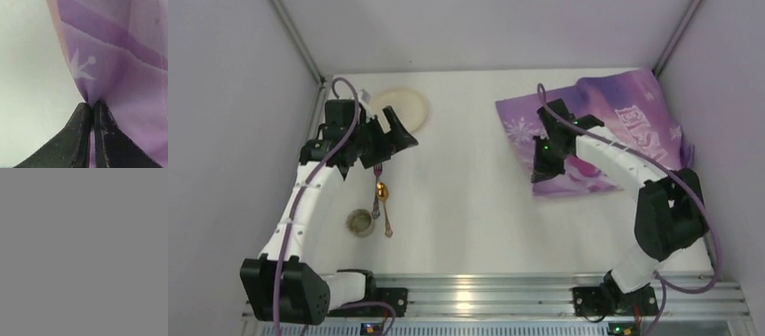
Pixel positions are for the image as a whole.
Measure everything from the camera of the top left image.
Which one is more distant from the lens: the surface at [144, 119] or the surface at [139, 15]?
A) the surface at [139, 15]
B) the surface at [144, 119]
B
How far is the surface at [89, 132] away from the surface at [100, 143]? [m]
0.008 meters
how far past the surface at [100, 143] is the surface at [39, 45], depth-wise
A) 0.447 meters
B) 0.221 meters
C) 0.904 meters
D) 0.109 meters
D
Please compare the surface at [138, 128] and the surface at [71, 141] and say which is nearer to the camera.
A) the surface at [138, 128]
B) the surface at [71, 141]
B
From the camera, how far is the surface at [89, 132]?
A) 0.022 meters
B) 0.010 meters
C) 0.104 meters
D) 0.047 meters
C
